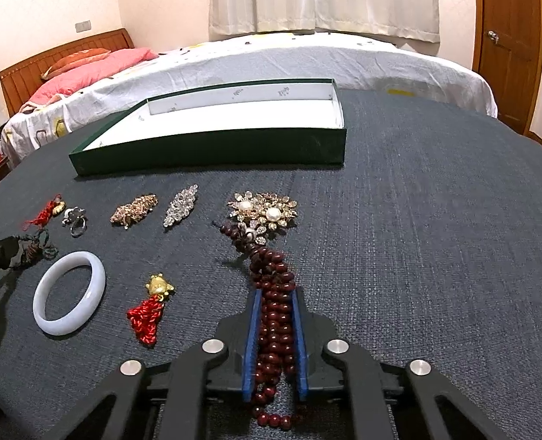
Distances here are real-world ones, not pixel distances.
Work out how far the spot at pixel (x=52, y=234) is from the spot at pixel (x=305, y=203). Approx. 247 mm
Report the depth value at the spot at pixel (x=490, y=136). Approx. 294 mm
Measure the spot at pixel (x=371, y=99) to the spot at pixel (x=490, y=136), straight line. Approx. 224 mm
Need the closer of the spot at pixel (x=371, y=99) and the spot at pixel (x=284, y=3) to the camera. The spot at pixel (x=371, y=99)
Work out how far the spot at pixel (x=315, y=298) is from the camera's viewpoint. Approx. 135 mm
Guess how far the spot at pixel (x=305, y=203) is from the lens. Approx. 194 mm
